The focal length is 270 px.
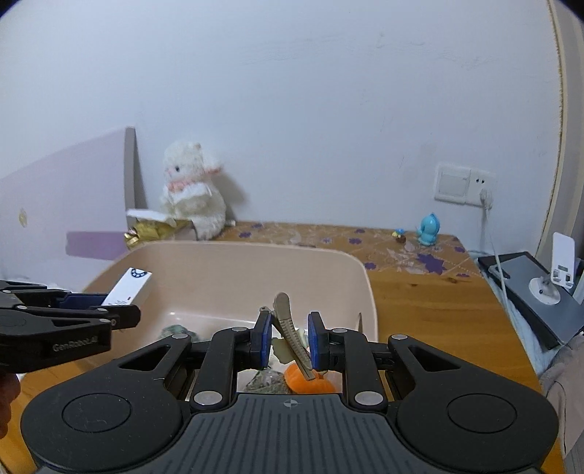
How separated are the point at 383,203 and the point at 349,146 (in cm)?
15.8

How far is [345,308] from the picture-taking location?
312 millimetres

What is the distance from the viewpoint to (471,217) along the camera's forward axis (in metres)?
0.585

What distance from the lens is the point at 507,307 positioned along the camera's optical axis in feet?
1.409

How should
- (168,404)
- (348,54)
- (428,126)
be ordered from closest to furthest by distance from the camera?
(168,404) < (348,54) < (428,126)

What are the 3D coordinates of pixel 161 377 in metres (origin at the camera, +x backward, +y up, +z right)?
(-0.061, -0.033, -0.035)

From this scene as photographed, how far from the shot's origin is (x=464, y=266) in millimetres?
484

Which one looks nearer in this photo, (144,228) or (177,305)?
(177,305)

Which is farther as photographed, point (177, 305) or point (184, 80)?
point (184, 80)

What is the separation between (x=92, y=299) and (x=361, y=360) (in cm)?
21.0

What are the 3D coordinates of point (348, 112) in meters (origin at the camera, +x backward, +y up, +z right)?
(-0.530, 0.315, 0.124)

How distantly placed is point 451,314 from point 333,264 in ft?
0.744

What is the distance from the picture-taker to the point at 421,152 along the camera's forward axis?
54.2 centimetres

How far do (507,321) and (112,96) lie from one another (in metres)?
1.075

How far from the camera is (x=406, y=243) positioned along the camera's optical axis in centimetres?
57.1

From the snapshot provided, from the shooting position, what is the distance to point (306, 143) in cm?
58.2

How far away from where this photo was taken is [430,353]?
0.253 ft

